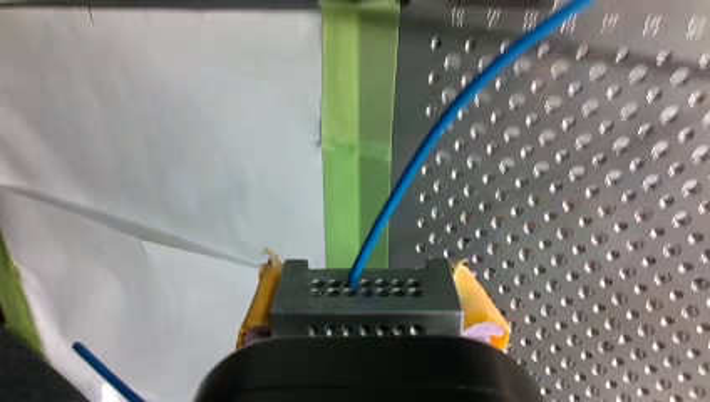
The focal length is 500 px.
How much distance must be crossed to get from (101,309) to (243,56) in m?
0.338

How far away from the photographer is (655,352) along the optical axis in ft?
1.083

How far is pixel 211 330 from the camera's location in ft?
1.574

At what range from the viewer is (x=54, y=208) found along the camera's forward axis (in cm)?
49.0

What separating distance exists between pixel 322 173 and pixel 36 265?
371 millimetres

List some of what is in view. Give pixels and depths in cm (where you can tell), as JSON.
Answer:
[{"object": "perforated table", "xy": [586, 210], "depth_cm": 30.7}, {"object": "white sheet", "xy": [159, 126], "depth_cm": 39.9}, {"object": "grey connector", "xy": [365, 297]}]

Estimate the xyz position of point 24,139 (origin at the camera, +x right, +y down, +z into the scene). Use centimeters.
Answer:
(-31.0, -7.0, 47.0)

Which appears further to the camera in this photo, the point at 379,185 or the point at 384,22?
the point at 379,185

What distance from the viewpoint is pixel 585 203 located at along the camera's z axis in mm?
306

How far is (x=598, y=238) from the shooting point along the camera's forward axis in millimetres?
315

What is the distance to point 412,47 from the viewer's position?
0.997ft

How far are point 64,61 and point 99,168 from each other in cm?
9.2

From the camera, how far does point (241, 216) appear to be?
40.4 centimetres

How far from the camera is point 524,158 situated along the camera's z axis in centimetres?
30.7

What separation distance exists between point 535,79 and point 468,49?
0.042 metres

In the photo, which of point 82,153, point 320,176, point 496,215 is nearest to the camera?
point 496,215

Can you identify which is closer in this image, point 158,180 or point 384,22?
point 384,22

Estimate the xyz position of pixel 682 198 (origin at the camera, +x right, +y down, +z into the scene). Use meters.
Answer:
(0.184, -0.009, 0.286)
